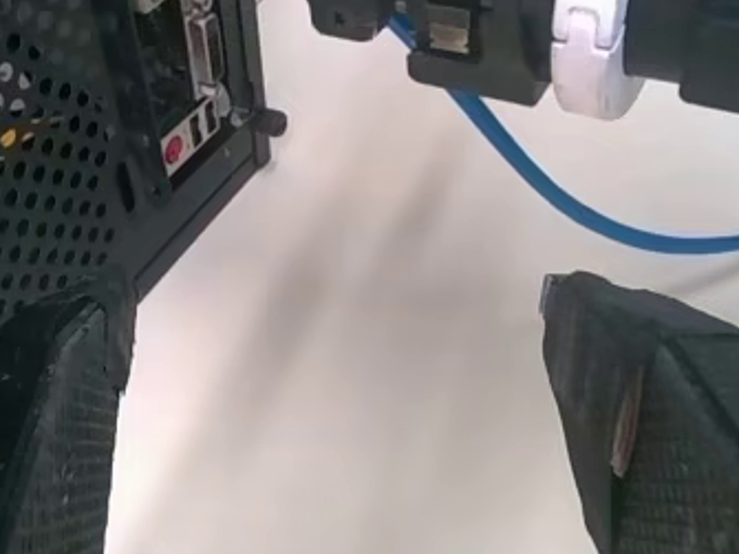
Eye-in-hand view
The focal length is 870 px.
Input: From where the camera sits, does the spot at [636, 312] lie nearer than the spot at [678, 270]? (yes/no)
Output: Yes
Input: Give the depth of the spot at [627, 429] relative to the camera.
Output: 0.083m
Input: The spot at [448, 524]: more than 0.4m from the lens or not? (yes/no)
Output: No
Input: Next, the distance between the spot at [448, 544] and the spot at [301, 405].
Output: 0.060m
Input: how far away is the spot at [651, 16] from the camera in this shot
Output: 0.144m
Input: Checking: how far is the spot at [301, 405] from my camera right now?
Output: 0.269m
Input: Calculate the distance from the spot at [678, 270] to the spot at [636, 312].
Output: 0.228m
